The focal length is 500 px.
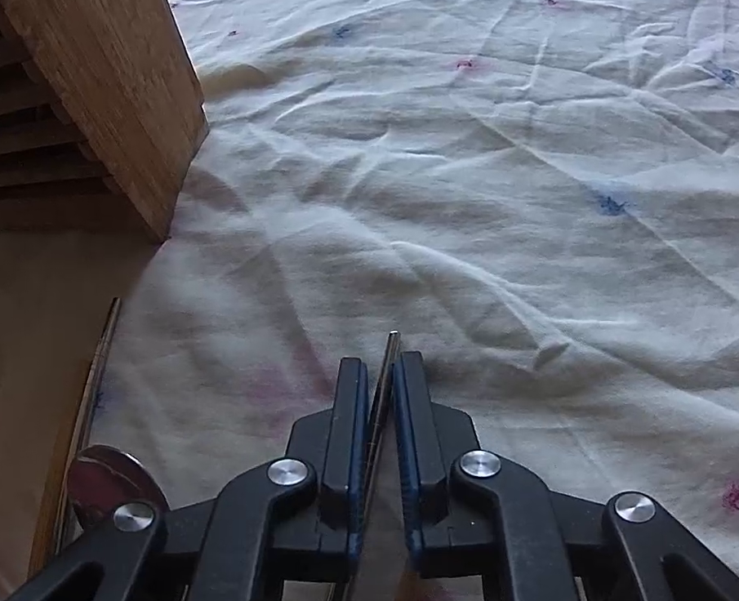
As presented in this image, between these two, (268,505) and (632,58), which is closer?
(268,505)

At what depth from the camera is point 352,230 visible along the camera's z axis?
0.495 feet

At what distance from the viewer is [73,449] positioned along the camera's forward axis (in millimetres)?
128

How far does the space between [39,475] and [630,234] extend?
0.196 metres

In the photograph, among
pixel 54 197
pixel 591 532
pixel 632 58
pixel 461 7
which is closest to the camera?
pixel 591 532

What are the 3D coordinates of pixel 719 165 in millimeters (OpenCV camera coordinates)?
(123, -44, 140)

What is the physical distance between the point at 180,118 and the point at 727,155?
0.657 feet

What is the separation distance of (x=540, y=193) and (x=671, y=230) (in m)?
0.044

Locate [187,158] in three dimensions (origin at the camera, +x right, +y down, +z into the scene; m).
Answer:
(-0.069, -0.052, 0.174)

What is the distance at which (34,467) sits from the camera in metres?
0.128

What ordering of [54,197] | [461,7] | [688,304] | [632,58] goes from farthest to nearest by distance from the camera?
[461,7] > [632,58] > [54,197] > [688,304]

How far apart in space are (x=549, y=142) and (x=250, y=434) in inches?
5.13

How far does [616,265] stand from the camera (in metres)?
0.132

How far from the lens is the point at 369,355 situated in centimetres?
13.3

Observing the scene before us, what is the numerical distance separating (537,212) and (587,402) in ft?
0.194

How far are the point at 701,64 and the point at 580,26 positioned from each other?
5.8cm

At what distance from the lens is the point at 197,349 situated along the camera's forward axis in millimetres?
141

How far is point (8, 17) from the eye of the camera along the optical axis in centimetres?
8.0

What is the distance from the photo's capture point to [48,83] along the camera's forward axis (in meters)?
0.100

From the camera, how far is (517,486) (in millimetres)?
74

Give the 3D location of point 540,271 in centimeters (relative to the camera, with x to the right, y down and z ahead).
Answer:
(4.8, -0.7, 13.5)

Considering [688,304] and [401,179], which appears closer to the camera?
[688,304]

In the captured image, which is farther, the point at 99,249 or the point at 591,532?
the point at 99,249
